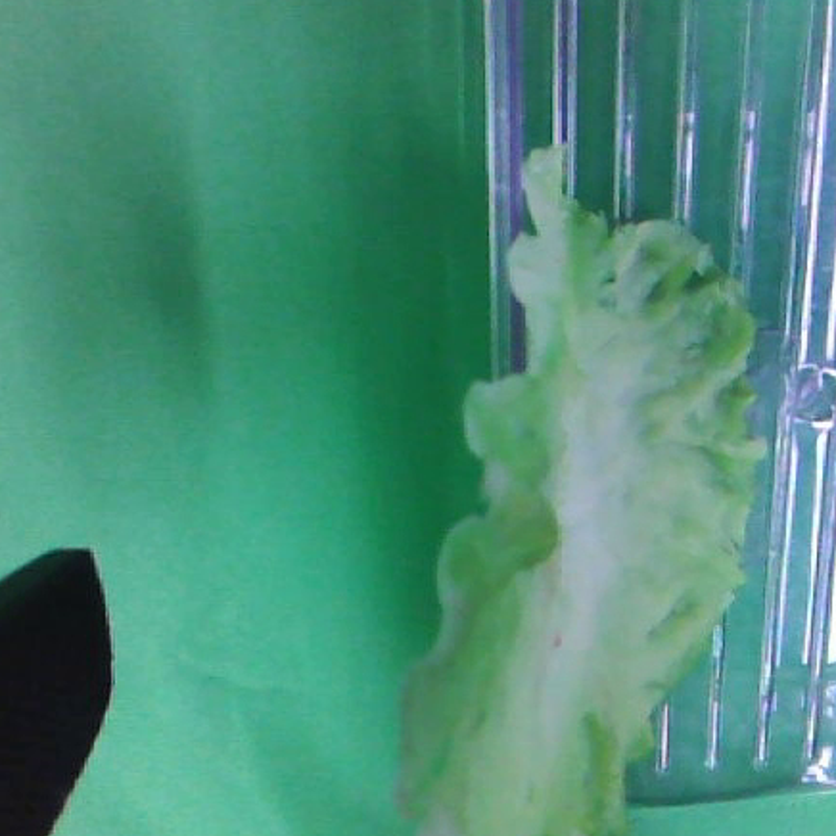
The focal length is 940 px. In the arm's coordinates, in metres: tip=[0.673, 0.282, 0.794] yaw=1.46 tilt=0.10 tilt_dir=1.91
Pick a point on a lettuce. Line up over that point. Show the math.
Lettuce: at (593, 578)
Where the gripper would land: (480, 611)
Error right in the picture: about 0.024 m
Error up in the picture: about -0.020 m, ignoring height (the point only appears above the landing spot because of the viewpoint)
Picture right, in the arm's axes = (cos(yaw), sin(yaw)) = (cos(1.46), sin(1.46)) = (0.111, 0.994)
Picture up, in the arm's axes = (-sin(yaw), cos(yaw)) = (-0.994, 0.111)
Move = error right * picture right + error up * picture up = 0.024 * (0.111, 0.994) + (-0.020) * (-0.994, 0.111) = (0.023, 0.022) m
Goal = tip + move = (0.673, 0.282) + (0.023, 0.022) = (0.696, 0.304) m
Distance to move = sqrt(0.023^2 + 0.022^2) = 0.032 m
Lined up before the move (within 0.02 m)? 0.032 >= 0.02, so no
